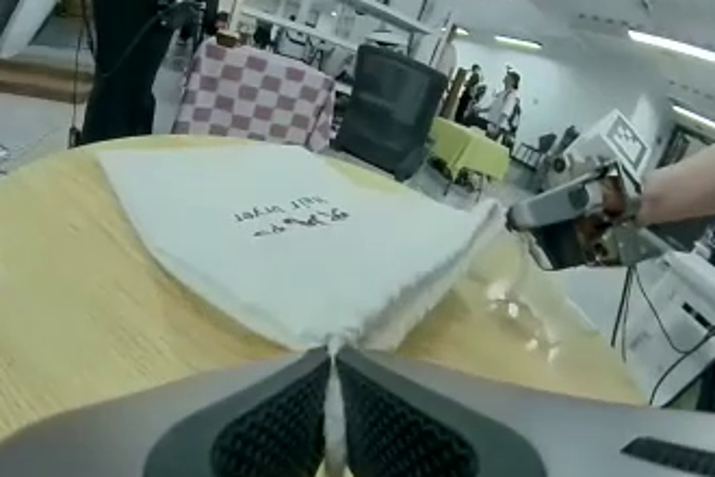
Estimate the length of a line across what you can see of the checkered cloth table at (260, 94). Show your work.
Physical size: about 67.7 cm
Edge pixels: (185, 85), (333, 103)
Size in the image = sqrt((333 - 185)^2 + (103 - 85)^2) = 149 px
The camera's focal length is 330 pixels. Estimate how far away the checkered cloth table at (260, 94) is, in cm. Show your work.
Distance from the camera = focal length * physical size / size in the image = 330 * 67.7 / 149 = 149.9 cm
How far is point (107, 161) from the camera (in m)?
0.263
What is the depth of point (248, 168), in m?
0.348
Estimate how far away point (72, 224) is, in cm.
18.6
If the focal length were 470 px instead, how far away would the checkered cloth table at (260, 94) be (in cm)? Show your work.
Distance from the camera = focal length * physical size / size in the image = 470 * 67.7 / 149 = 213.6 cm
